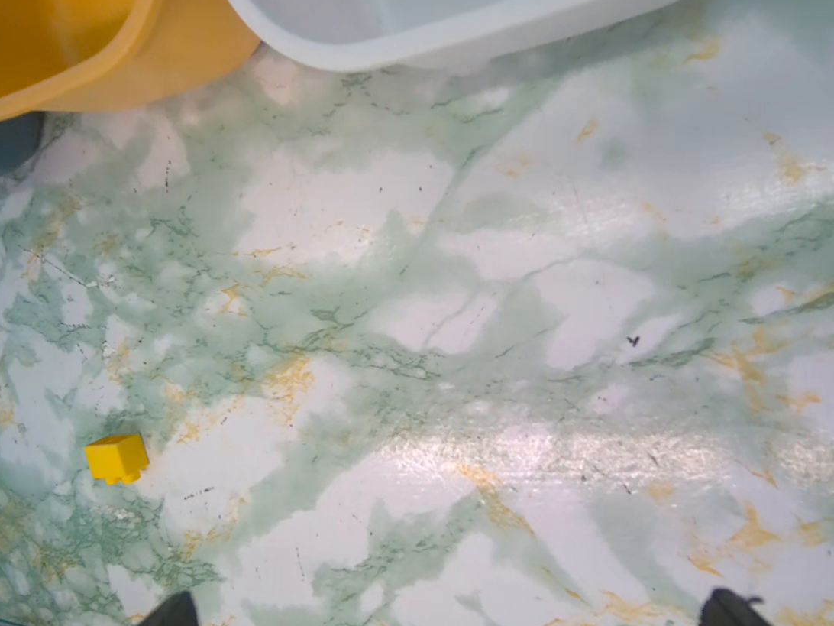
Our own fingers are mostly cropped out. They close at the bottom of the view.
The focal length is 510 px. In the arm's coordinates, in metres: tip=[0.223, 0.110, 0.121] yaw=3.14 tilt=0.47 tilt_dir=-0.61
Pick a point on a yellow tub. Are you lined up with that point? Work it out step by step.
Yellow tub: pixel (21, 29)
Spot straight below the gripper: (553, 408)
Gap right in the image ≈ -0.250 m
Gap up in the image ≈ 0.149 m
Image right, in the arm's axes = (cos(yaw), sin(yaw)) = (cos(3.14), sin(3.14)) = (-1.000, 0.002)
Image up, in the arm's axes = (-sin(yaw), cos(yaw)) = (-0.002, -1.000)
Move = gap right × image right + gap up × image up = -0.250 × (-1.000, 0.002) + 0.149 × (-0.002, -1.000) = (0.250, -0.149) m
Target = tip + move = (0.223, 0.110) + (0.250, -0.149) = (0.473, -0.039) m
Distance to move = √(0.250² + (-0.149)²) = 0.291 m
Lined up (within 0.02 m)? 0.291 ≥ 0.02, so no
